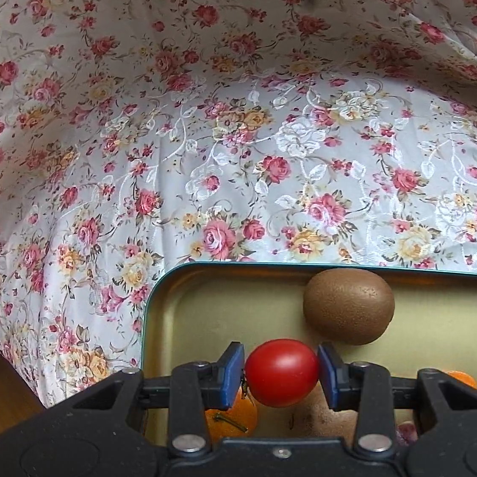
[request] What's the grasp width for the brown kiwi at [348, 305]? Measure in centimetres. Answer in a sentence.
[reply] The real-world width of the brown kiwi at [348, 305] is close to 5.8 cm.
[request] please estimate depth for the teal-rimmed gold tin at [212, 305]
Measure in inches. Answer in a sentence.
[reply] In this image, the depth of the teal-rimmed gold tin at [212, 305] is roughly 9.2 in.
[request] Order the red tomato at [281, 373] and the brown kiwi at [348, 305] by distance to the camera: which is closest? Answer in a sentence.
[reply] Comparing the red tomato at [281, 373] with the brown kiwi at [348, 305], the nearer to the camera is the red tomato.
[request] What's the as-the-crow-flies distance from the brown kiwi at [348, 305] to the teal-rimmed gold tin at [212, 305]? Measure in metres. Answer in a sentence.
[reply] As the crow flies, the brown kiwi at [348, 305] to the teal-rimmed gold tin at [212, 305] is 0.104 m.
